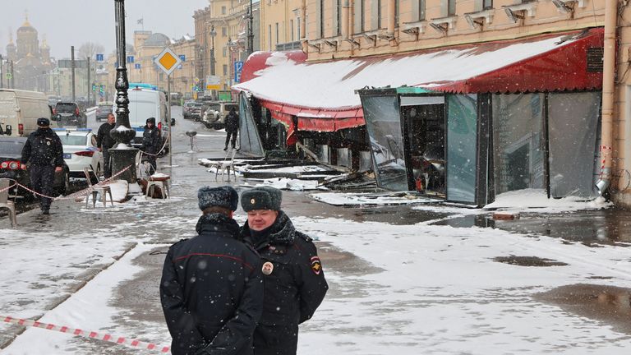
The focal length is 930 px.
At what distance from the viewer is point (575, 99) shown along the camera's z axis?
16359 mm

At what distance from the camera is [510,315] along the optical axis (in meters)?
8.27

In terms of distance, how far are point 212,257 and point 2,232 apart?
33.3ft

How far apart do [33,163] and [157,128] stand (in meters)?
8.60

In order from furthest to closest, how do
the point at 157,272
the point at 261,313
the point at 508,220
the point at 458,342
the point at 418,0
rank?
the point at 418,0 > the point at 508,220 > the point at 157,272 > the point at 458,342 > the point at 261,313

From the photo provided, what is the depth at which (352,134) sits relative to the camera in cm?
2606

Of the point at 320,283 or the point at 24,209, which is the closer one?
the point at 320,283

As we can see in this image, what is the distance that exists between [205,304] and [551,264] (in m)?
7.15

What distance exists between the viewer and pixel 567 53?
15711 millimetres

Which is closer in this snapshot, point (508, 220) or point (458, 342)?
point (458, 342)

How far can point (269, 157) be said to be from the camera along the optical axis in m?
30.8

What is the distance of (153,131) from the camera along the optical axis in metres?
24.5

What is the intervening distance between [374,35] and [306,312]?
2211cm

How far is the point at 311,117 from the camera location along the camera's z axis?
76.3 feet

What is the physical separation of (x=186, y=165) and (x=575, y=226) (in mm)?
17625

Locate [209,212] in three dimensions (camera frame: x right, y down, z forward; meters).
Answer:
(-0.53, 0.18, 4.64)

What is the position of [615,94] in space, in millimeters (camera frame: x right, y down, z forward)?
(5105, -1418, 15727)

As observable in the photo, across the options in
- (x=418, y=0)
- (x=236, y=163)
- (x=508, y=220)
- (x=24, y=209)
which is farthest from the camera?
(x=236, y=163)

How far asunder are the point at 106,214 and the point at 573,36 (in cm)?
874

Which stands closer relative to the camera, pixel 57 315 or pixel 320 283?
pixel 320 283

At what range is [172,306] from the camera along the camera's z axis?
14.9 feet

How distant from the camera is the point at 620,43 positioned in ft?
50.7

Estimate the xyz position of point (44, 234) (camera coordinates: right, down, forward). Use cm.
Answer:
(-398, 84, 1359)
